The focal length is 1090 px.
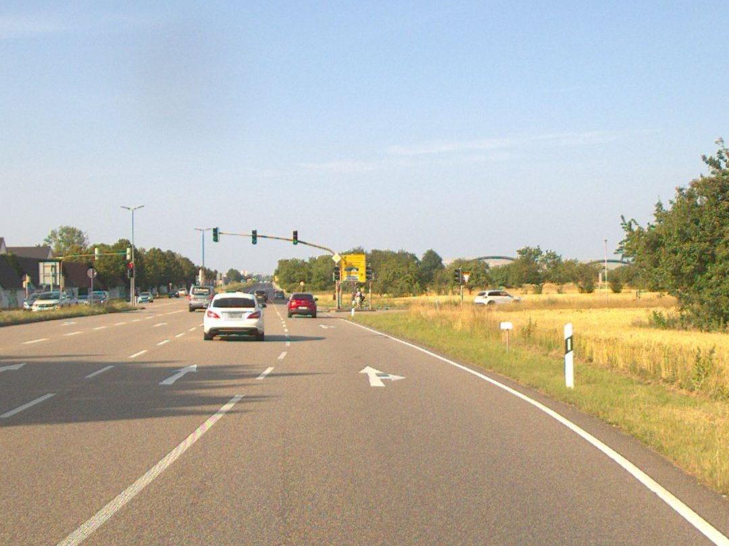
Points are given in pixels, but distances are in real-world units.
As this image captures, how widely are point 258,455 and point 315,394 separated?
638 cm

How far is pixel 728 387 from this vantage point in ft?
56.0

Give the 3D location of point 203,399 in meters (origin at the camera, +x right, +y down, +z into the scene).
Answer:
(-2.30, 1.72, 15.55)

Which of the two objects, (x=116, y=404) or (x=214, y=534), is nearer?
(x=214, y=534)

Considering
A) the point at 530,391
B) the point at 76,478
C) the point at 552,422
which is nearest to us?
the point at 76,478

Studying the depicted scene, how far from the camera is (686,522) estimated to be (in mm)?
7486

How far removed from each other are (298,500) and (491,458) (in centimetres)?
270

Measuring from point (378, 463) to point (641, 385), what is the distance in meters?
9.80

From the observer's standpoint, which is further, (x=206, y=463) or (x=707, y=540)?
(x=206, y=463)

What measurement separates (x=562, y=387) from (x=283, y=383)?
4.68 m

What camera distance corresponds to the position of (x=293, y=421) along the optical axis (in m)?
12.9

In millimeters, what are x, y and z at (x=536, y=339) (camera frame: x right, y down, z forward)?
(4787, 1779, 30242)

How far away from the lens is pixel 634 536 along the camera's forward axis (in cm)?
697

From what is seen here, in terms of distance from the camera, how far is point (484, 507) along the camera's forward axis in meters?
7.88

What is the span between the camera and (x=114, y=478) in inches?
349

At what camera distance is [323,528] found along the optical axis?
7.16 meters

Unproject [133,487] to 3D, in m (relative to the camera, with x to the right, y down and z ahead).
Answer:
(-1.79, 1.59, 8.46)

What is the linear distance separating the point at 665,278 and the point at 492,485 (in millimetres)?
26729

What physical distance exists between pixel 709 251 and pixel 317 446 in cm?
2423

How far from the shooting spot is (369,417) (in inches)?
531

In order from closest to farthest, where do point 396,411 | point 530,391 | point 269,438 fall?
point 269,438
point 396,411
point 530,391

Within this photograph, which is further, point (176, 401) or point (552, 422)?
point (176, 401)

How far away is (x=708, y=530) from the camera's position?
7.17 meters
